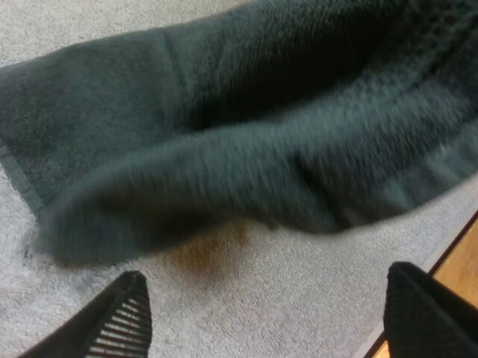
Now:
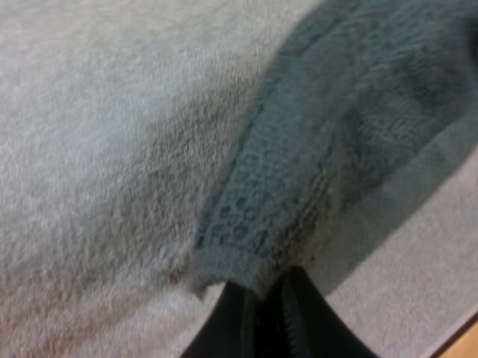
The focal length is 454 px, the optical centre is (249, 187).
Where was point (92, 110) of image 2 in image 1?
out of view
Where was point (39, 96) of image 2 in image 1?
out of view
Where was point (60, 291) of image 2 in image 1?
out of view
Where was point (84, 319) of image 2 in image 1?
out of view
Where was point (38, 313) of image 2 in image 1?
out of view
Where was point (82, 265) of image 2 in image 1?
out of view
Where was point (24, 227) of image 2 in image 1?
out of view
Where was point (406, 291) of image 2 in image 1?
[327, 282]
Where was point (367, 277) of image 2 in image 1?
[287, 267]
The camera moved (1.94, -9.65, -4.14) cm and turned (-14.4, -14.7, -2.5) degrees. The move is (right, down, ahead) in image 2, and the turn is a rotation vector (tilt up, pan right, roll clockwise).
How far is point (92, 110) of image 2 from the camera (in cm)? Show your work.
Match in image 1: out of view, so can't triangulate
Depth by eye ≈ 34.9 cm
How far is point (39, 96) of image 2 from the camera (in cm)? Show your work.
Match in image 1: out of view, so can't triangulate
Depth by eye ≈ 34.2 cm
